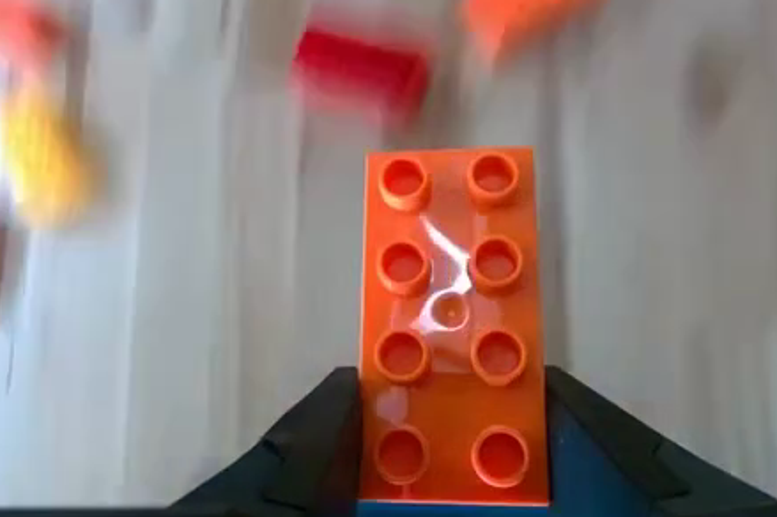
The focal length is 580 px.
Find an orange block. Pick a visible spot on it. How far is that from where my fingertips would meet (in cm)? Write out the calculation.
Where the fingertips would meet: at (447, 399), depth ≈ 11.0 cm
Orange block: at (452, 353), depth ≈ 9.6 cm
Forward = object depth − fingertip depth = 9.6 − 11.0 = -1.4 cm
Right of the fingertips ≈ 0.0 cm
Down from the fingertips ≈ -1.0 cm
Distance = √(forward² + right² + down²) = √((-1.4)² + 0.0² + (-1.0)²) = 1.7 cm
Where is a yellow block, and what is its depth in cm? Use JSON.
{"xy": [46, 160], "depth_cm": 30.3}
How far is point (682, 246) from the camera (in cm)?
24.7
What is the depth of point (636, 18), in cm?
26.5
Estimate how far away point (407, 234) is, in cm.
10.3
